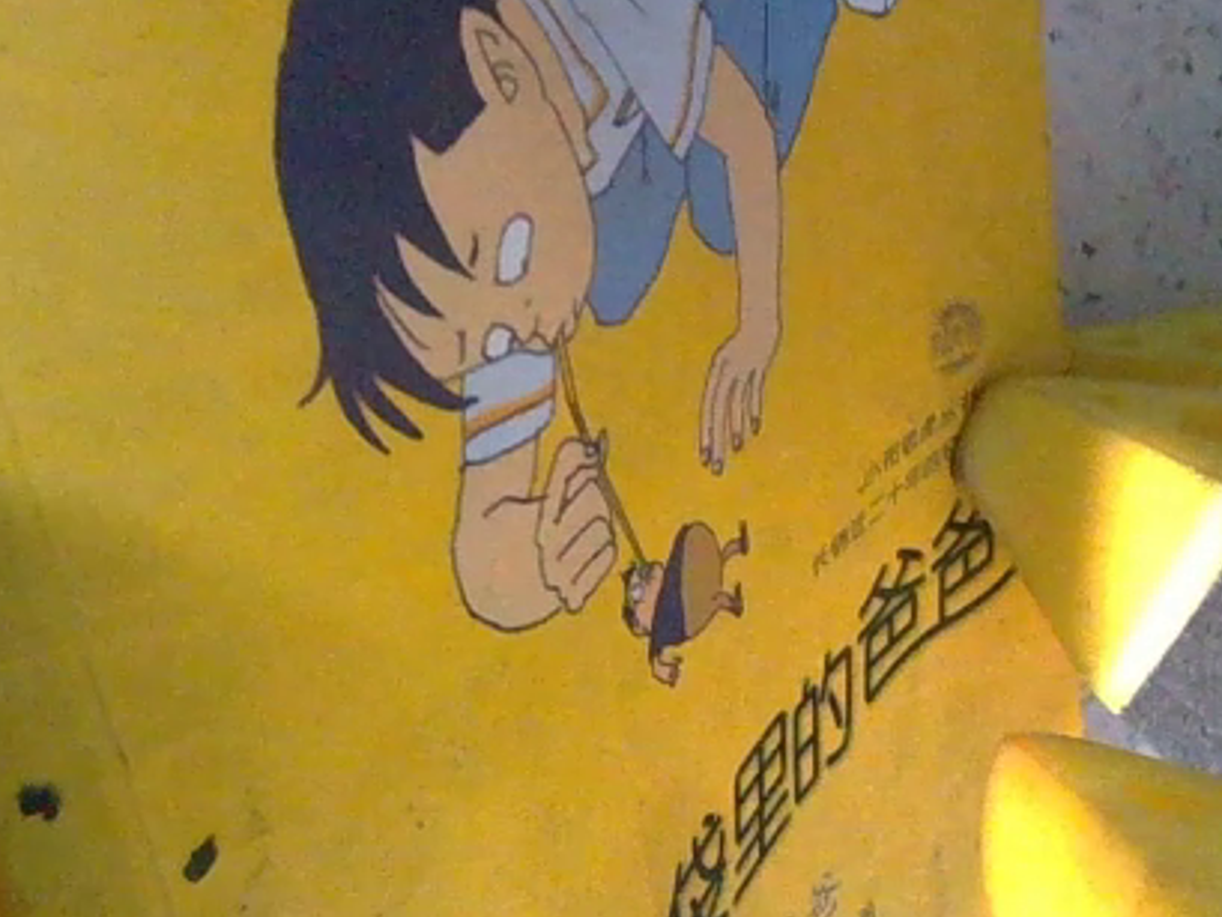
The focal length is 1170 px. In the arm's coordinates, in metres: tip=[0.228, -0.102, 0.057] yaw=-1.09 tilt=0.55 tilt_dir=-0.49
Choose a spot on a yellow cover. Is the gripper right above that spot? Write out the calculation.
Yellow cover: pixel (351, 787)
Where the gripper would land: (499, 748)
Error right in the image ≈ -0.016 m
Error up in the image ≈ 0.003 m
Image right, in the arm's axes = (cos(yaw), sin(yaw)) = (cos(-1.09), sin(-1.09)) = (0.462, -0.887)
Image up, in the arm's axes = (-sin(yaw), cos(yaw)) = (0.887, 0.462)
Move = error right · image right + error up · image up = -0.016 · (0.462, -0.887) + 0.003 · (0.887, 0.462) = (-0.005, 0.016) m
Goal = tip + move = (0.228, -0.102) + (-0.005, 0.016) = (0.223, -0.086) m
Distance to move = √((-0.005)² + 0.016²) = 0.017 m
Lined up (within 0.02 m)? 0.017 < 0.02, so yes
